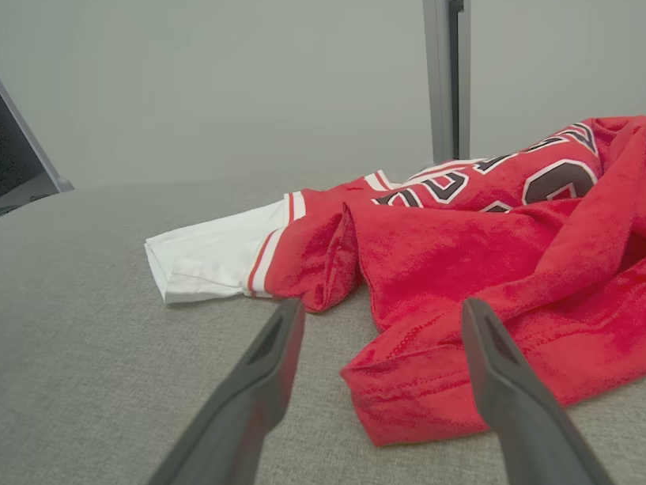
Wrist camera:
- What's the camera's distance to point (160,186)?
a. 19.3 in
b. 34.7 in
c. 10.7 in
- a.
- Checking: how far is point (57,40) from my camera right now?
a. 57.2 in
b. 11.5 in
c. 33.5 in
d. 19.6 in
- c.
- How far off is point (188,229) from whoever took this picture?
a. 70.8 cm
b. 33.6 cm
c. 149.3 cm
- b.
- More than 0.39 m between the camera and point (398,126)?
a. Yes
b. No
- a.
